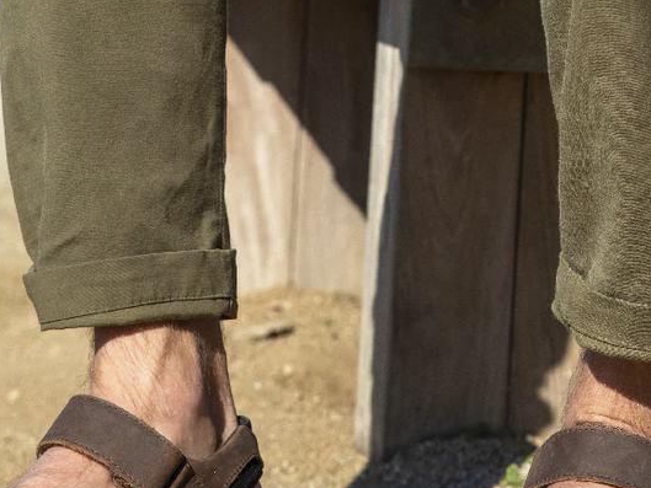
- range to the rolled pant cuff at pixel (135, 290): 136 cm
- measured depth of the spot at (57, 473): 136 cm
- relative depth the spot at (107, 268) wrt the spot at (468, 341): -46 cm
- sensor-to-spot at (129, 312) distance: 136 cm
